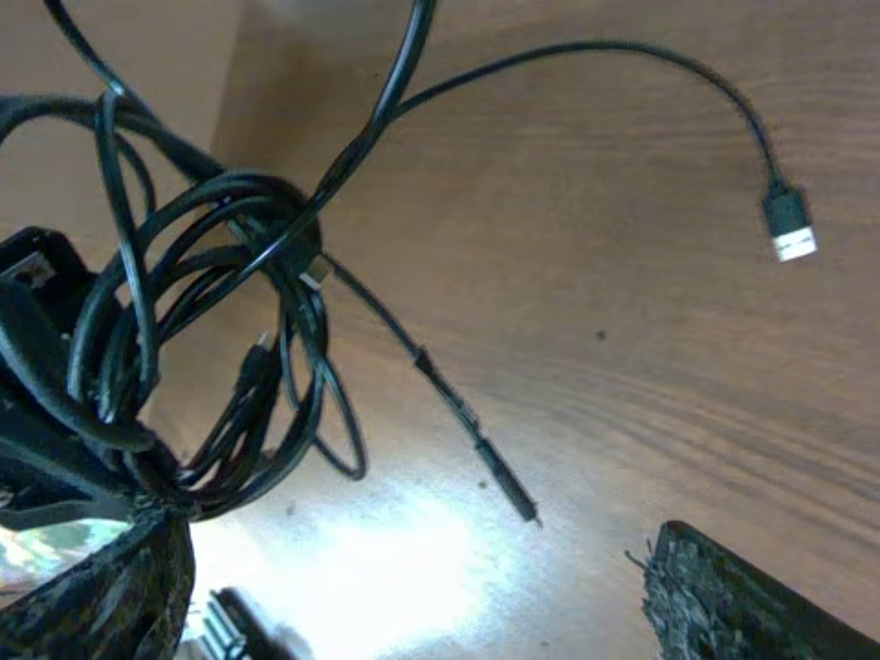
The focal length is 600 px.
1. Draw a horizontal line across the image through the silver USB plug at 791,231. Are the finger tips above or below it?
below
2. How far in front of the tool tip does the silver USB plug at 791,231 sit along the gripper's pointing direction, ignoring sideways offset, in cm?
21.3 centimeters
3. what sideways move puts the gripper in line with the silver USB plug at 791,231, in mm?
177 millimeters to the right
